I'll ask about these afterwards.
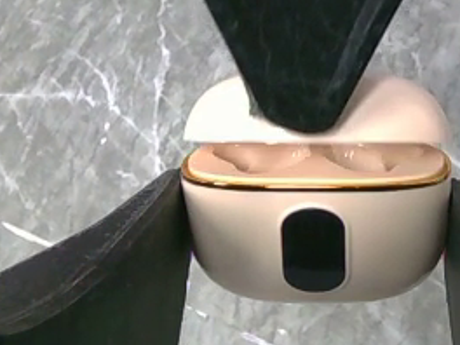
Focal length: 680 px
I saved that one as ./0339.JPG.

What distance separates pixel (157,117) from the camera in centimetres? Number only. 43
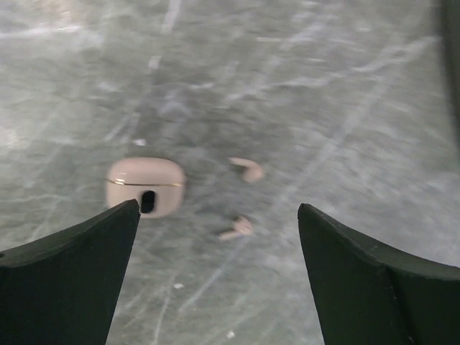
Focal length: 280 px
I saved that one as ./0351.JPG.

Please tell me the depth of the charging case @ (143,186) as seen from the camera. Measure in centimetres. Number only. 19
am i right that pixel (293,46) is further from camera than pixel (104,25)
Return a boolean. True
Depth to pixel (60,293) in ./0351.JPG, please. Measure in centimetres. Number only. 8
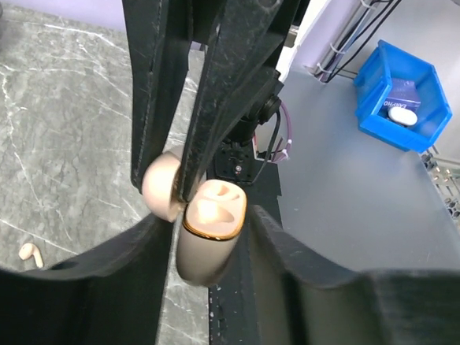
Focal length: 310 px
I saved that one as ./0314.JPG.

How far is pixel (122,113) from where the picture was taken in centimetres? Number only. 50
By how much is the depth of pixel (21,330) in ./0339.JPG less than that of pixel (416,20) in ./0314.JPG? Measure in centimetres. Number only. 64
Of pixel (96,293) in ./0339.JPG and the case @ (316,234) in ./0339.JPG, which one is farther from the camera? case @ (316,234) in ./0339.JPG
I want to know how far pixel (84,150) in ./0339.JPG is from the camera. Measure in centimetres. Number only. 45
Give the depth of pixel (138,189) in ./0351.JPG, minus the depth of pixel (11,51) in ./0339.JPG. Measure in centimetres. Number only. -33
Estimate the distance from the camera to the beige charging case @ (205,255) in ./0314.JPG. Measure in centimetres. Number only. 11
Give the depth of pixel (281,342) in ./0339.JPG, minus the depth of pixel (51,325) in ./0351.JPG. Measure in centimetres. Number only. 25
